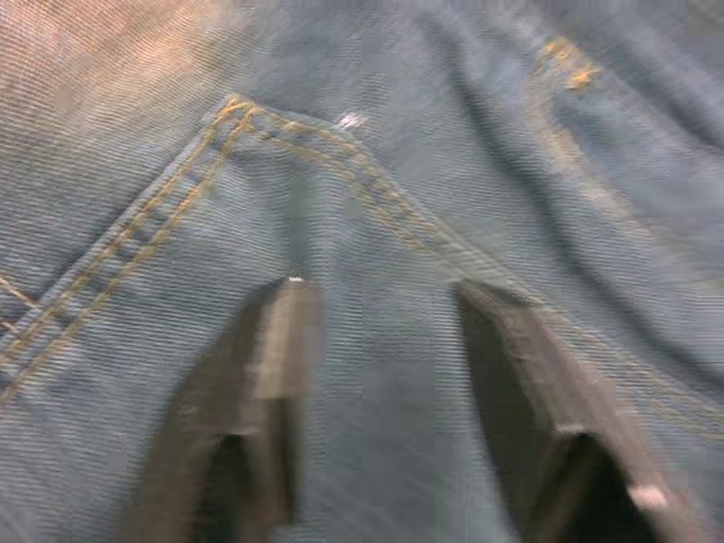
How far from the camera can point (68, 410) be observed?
0.316 feet

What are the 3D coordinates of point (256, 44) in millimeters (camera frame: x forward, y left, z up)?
(134, 31, 68)

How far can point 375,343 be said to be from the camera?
0.365ft

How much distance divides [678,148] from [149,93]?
16.0 cm

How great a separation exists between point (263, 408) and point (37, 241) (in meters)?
0.082

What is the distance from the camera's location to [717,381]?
11.7cm

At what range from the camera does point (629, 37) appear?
0.151 meters

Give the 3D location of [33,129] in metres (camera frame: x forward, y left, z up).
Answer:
(0.115, 0.084, 0.036)

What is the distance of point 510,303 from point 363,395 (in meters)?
0.044

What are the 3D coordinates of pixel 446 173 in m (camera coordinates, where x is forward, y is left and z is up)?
(0.128, -0.025, 0.028)

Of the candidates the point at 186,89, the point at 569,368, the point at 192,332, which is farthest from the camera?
the point at 186,89

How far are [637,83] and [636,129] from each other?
19 millimetres

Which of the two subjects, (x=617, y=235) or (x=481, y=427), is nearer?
(x=481, y=427)

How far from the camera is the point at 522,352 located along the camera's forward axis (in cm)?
6.9

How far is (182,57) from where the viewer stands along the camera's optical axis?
0.130 metres

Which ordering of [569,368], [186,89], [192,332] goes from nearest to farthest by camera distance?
[569,368] → [192,332] → [186,89]

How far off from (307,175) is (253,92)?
0.101ft

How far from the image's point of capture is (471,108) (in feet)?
0.441

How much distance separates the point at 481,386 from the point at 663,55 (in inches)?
5.61

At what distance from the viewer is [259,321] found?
7.5cm

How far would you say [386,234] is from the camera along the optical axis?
121mm

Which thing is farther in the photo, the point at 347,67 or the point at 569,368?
the point at 347,67

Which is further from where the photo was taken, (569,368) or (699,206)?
(699,206)
